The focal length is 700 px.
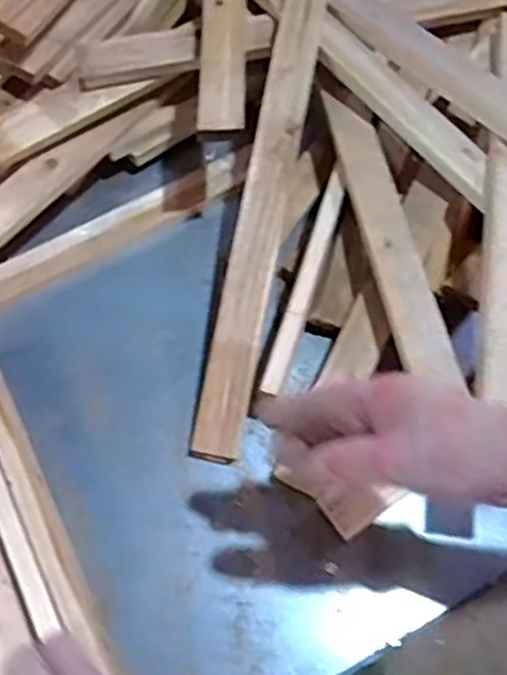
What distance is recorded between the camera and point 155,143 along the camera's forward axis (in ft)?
2.475

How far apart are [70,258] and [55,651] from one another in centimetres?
37.6

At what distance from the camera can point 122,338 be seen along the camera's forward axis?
672 millimetres

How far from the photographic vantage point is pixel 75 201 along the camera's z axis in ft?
2.476

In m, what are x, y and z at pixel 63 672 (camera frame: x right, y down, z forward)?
(-0.126, 0.222, 0.463)

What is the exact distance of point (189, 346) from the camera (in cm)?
66.2

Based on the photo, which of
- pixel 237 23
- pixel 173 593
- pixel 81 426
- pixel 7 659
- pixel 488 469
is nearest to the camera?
pixel 488 469

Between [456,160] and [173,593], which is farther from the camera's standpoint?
[456,160]

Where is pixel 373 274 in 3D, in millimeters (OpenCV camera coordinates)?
(112, -59, 649)

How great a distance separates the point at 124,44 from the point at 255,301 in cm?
29.3

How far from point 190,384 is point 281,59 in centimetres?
33.8

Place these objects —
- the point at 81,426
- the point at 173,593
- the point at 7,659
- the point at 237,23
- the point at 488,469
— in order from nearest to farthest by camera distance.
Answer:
1. the point at 488,469
2. the point at 7,659
3. the point at 173,593
4. the point at 81,426
5. the point at 237,23

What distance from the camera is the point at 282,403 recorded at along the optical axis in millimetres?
446

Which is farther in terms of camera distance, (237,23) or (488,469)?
(237,23)

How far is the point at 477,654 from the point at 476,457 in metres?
1.085

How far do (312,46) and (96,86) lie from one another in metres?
0.220

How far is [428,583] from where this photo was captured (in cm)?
56.9

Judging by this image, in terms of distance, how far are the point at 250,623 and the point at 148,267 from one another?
1.145 feet

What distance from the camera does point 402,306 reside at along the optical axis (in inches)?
24.18

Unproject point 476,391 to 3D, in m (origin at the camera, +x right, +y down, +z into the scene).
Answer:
(0.185, 0.045, 0.580)

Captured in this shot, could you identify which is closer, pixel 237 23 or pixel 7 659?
pixel 7 659

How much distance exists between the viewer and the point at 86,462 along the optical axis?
607mm

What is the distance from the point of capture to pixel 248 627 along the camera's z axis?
21.71 inches
